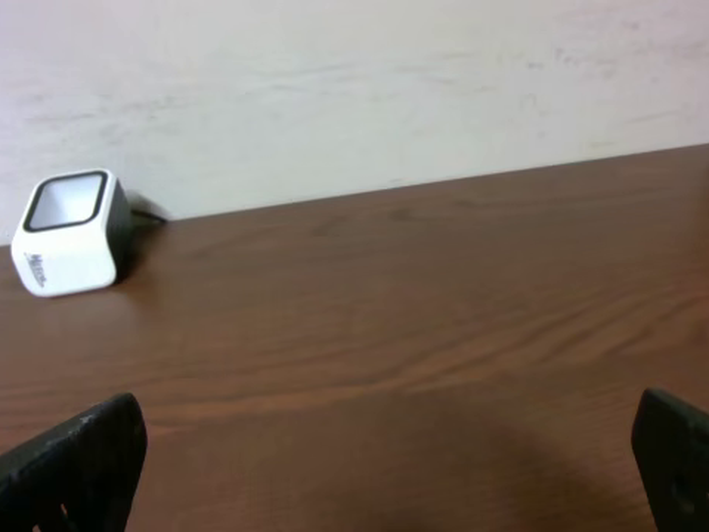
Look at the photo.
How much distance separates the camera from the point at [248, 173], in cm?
roughly 58.9cm
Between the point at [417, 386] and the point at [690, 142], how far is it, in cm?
roughly 55.2cm
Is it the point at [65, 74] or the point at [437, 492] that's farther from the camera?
the point at [65, 74]
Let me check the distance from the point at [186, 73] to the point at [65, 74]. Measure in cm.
roughly 12.5cm
